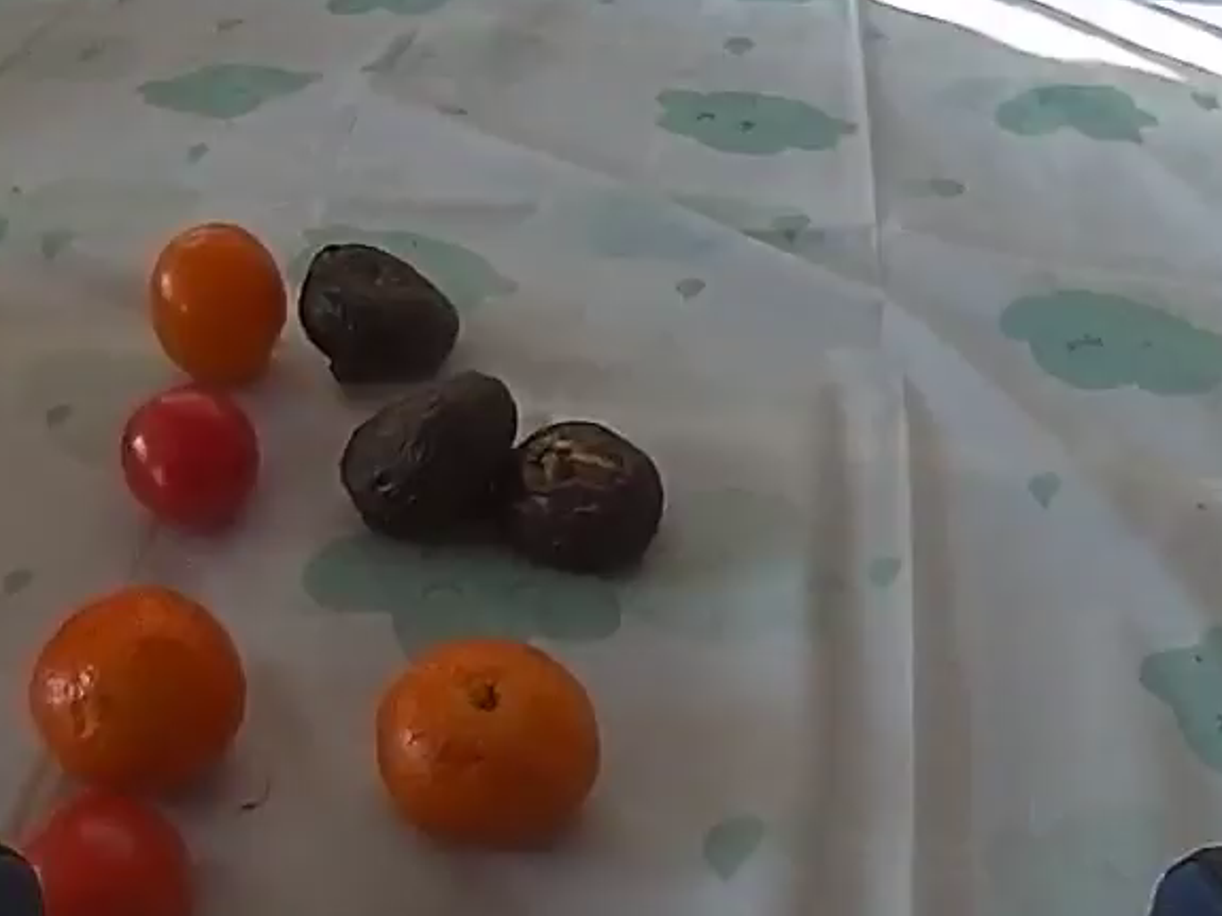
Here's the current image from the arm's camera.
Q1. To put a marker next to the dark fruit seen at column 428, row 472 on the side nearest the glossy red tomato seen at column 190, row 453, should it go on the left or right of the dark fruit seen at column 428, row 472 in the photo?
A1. left

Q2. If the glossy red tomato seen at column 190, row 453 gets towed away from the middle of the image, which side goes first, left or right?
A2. left

